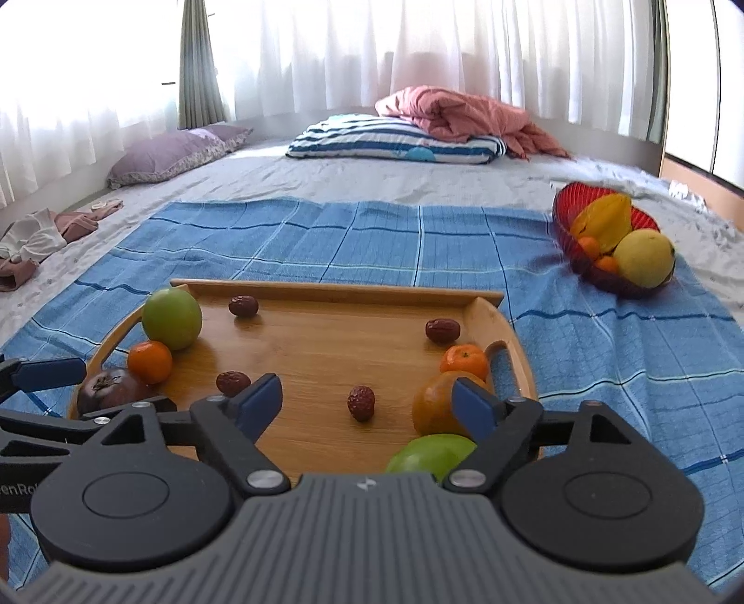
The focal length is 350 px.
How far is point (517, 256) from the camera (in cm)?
45.0
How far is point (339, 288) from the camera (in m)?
0.358
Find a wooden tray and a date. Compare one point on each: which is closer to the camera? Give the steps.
Wooden tray: at (326, 344), depth ≈ 31.0 cm
Date: at (362, 402), depth ≈ 23.6 cm
Depths: 23.6 < 31.0
Closer: date
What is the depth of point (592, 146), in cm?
132.1
